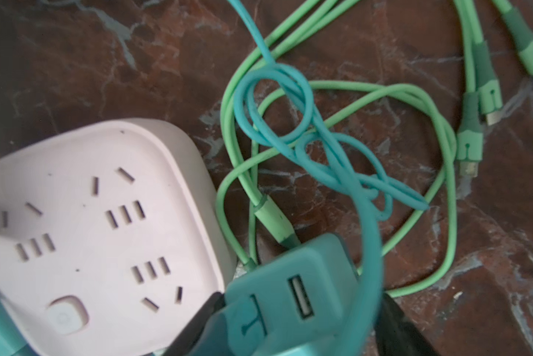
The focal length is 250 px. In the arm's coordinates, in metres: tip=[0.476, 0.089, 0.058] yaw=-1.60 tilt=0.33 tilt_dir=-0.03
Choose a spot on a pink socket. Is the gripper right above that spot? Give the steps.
Pink socket: pixel (99, 238)
Going straight down, the gripper lands at: (294, 304)
Offset right in the picture ≈ -0.083 m
Offset up in the picture ≈ 0.019 m
Picture right, in the arm's axes = (cos(yaw), sin(yaw)) = (cos(-1.60), sin(-1.60)) = (-0.029, -1.000)
Picture up, in the arm's axes = (-sin(yaw), cos(yaw)) = (1.000, -0.029)
Move = offset right × picture right + offset up × picture up = -0.083 × (-0.029, -1.000) + 0.019 × (1.000, -0.029) = (0.021, 0.082) m
New position = tip + move = (0.476, 0.089) + (0.021, 0.082) = (0.497, 0.171) m
Distance to move = √(0.021² + 0.082²) = 0.085 m
Lined up (within 0.02 m)? 0.085 ≥ 0.02, so no
